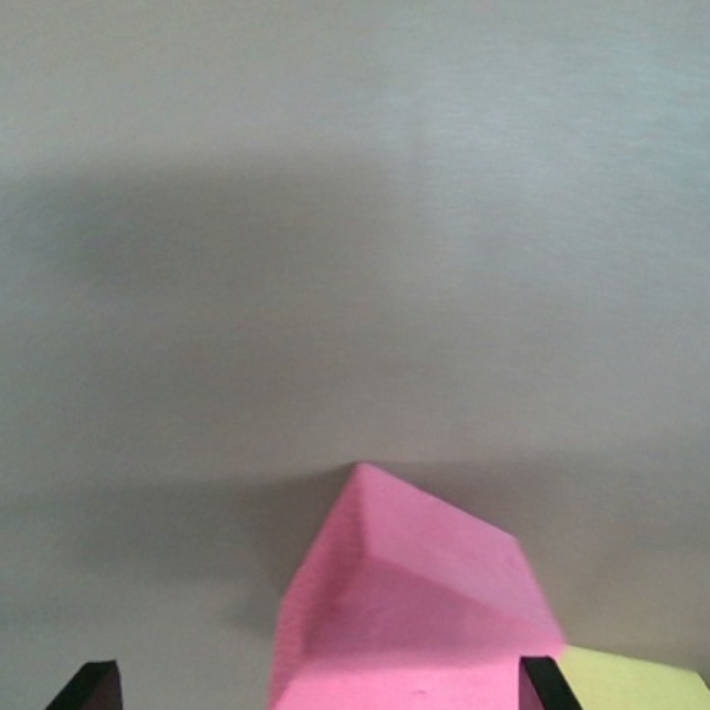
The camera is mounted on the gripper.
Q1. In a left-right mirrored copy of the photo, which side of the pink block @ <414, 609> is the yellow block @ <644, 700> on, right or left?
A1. left

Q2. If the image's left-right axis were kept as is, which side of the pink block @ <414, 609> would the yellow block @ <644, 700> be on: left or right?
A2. right

